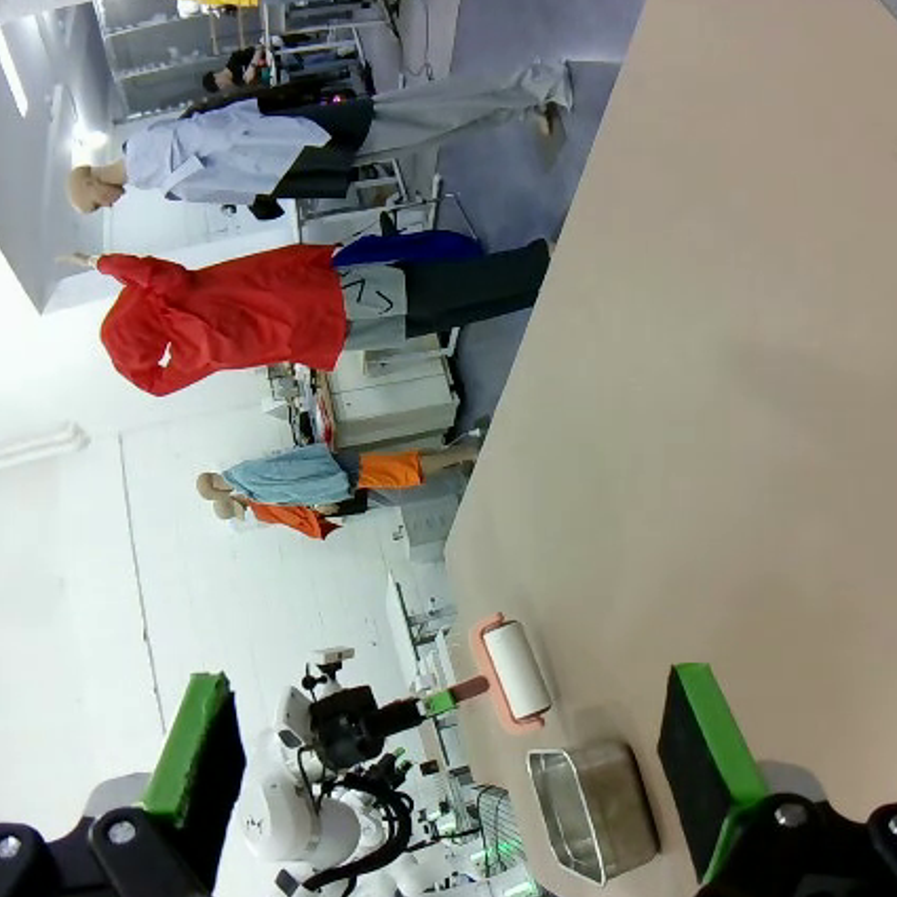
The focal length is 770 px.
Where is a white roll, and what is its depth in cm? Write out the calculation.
Location: (509, 651)
Edge pixels: (500, 627), (534, 713)
Apparent size = sqrt((534 - 500)^2 + (713 - 627)^2) = 92 px
True size ≈ 10.2 cm
Depth = focal length * true size / apparent size = 770 * 10.2 / 92 = 85.4 cm
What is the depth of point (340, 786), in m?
0.926
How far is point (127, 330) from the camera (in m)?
2.201
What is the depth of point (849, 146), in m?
0.246
